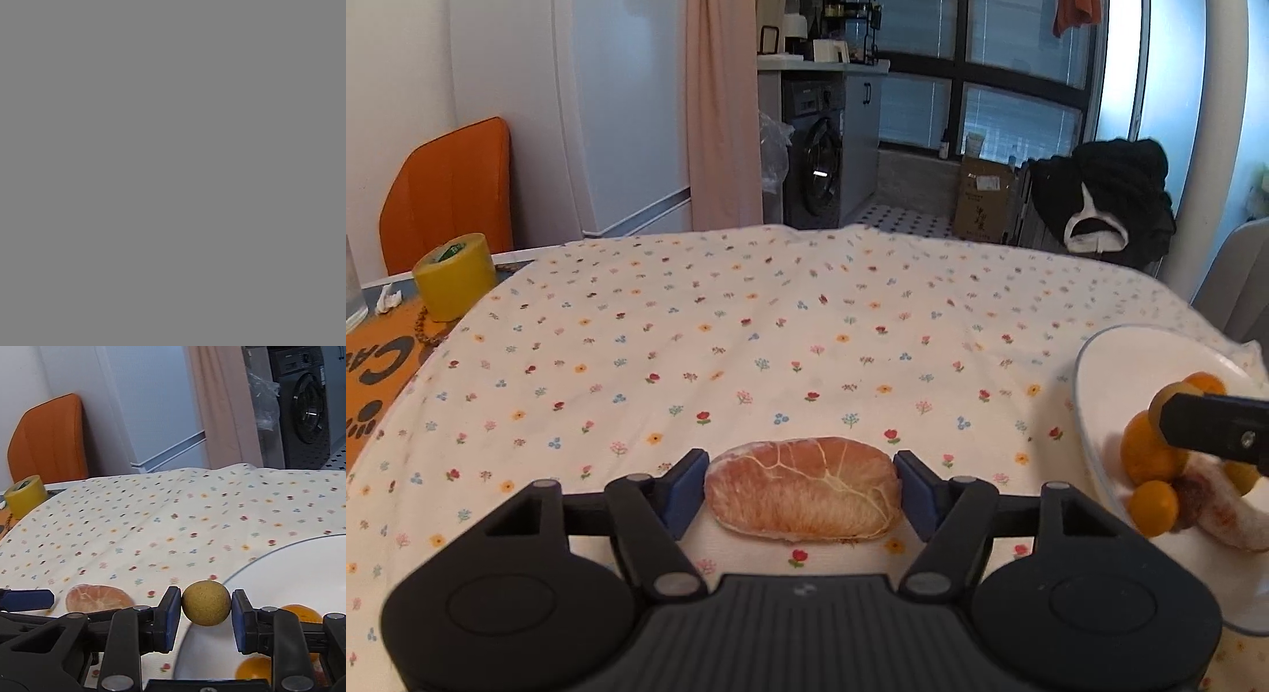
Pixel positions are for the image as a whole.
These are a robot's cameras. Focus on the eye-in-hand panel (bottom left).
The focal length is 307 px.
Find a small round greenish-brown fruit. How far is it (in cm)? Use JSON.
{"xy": [206, 603], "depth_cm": 13.5}
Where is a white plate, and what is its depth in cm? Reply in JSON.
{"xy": [343, 563], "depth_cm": 20.4}
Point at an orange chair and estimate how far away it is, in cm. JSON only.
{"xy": [48, 444], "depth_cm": 105.6}
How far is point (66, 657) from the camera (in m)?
0.065
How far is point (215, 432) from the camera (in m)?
1.167
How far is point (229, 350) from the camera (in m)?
1.056
